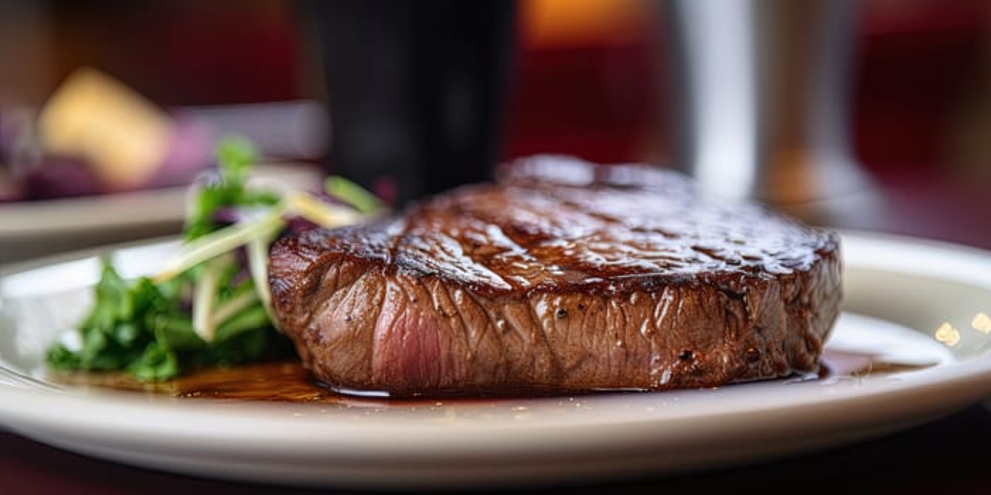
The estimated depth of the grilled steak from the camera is 37.6 cm.
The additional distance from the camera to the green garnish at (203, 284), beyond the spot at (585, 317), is 7.6 cm.
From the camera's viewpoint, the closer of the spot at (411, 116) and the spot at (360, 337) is the spot at (360, 337).
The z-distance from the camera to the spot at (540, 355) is 37.9 cm.
